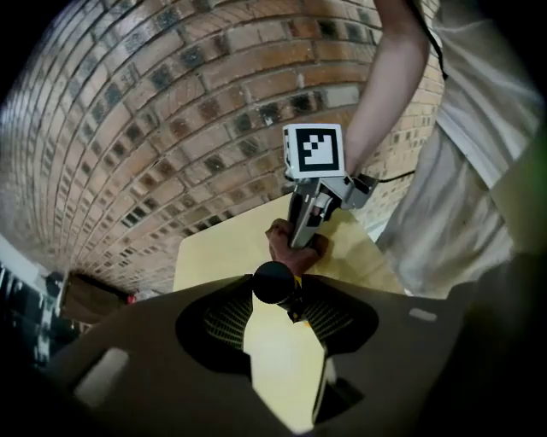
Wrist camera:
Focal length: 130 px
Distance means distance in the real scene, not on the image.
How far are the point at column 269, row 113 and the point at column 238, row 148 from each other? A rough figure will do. 114 mm
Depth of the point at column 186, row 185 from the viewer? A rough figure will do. 323 mm
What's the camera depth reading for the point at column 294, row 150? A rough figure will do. 137 mm
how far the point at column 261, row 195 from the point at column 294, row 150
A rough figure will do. 296 mm
